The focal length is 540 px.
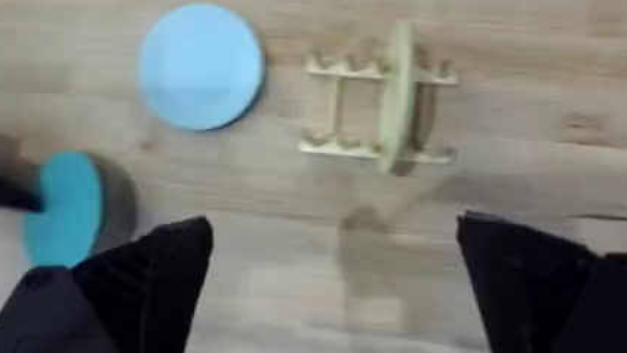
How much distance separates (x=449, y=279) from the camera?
45.3 centimetres

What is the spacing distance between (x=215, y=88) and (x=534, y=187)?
0.948 feet

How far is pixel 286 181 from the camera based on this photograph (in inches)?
18.93

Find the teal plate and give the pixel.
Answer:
(65, 209)

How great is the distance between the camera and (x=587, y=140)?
0.444 meters

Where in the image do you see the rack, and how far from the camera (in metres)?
(352, 114), 0.474 metres

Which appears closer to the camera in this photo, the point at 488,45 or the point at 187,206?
the point at 488,45

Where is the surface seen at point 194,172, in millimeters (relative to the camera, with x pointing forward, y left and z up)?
(494, 107, 3)

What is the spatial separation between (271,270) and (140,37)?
248mm

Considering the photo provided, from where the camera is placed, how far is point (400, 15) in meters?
0.475

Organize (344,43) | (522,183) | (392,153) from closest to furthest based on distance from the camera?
(392,153) < (522,183) < (344,43)

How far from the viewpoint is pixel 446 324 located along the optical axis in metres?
0.451

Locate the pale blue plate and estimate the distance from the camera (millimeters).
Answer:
(202, 67), 494 millimeters

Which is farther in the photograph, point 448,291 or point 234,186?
point 234,186

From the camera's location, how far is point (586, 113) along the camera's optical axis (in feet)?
1.461

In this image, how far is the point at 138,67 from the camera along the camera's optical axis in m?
0.508

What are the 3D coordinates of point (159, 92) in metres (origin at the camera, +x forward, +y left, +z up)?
(0.497, 0.139, 0.076)

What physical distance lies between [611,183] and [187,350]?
15.37 inches

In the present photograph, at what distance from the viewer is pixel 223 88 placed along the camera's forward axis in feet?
1.603

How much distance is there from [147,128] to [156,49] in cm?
7.2
